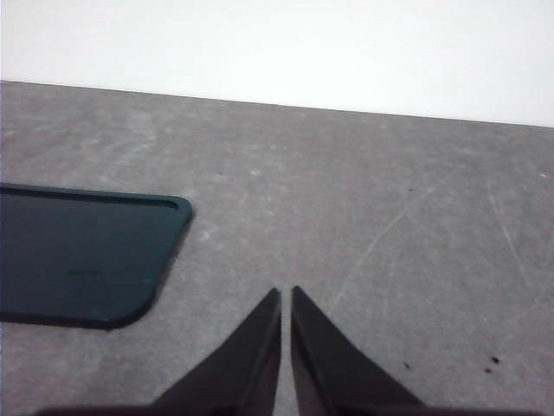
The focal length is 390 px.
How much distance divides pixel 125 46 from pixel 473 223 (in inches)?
24.14

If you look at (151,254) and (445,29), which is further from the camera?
(445,29)

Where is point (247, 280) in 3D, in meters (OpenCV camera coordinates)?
(-0.029, 0.058, 0.308)

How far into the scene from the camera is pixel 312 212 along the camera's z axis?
40.2 cm

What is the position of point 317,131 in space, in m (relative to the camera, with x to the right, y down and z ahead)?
(0.052, -0.117, 0.608)

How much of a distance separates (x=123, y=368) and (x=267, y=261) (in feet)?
0.44

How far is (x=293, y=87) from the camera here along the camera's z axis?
69.0 cm

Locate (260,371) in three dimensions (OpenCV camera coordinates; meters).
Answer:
(-0.005, 0.035, 0.082)

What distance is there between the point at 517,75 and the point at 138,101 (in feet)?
2.09

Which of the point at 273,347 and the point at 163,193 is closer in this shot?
the point at 273,347

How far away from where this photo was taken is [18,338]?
0.25m

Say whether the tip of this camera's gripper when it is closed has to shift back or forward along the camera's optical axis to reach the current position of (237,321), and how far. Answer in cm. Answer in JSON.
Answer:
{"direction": "forward", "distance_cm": 14.9}

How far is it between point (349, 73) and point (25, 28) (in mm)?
560

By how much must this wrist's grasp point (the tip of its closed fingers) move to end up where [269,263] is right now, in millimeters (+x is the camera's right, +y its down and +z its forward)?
(-13, 19, 205)

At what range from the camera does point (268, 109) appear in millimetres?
684

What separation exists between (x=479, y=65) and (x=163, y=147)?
527 mm

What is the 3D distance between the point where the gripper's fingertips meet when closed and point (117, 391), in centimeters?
15.8

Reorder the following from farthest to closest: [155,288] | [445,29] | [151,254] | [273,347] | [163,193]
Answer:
[445,29] → [163,193] → [151,254] → [155,288] → [273,347]

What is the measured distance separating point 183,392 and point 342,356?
3.2 centimetres

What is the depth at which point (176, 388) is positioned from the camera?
2.84 inches

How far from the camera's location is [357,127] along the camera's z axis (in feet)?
2.09

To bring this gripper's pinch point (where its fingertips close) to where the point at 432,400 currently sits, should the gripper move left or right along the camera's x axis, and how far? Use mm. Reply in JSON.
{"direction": "right", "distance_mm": 87}

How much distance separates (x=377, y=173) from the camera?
493 mm

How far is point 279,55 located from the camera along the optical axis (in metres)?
0.67

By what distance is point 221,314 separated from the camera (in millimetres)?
277

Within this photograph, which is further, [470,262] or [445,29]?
[445,29]

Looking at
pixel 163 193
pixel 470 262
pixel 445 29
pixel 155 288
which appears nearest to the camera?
pixel 155 288
